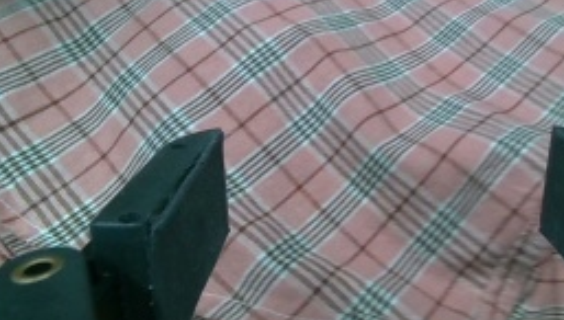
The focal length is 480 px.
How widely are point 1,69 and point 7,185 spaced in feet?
0.153

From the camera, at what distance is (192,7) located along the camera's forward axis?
0.655 feet

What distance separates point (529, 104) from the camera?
0.192 metres

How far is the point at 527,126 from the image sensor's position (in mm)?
177

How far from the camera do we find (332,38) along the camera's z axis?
194 millimetres

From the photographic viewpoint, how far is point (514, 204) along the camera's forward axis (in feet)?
0.528

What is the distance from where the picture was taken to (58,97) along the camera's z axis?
0.195 m

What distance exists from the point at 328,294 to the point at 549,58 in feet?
0.487

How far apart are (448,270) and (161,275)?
124 mm

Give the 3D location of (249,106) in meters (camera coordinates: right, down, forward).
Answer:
(-0.012, -0.021, 0.182)

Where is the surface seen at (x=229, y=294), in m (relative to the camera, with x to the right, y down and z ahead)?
(-0.016, 0.042, 0.155)

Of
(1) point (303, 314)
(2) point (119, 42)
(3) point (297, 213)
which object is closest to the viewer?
(1) point (303, 314)

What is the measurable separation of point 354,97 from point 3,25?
0.143 m

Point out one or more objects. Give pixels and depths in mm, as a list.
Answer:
- cloth [369,82]: 188 mm

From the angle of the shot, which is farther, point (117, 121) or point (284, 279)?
point (117, 121)

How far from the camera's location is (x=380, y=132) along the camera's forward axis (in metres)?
0.177

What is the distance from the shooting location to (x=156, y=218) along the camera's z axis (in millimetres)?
72

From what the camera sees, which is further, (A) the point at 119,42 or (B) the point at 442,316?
(A) the point at 119,42
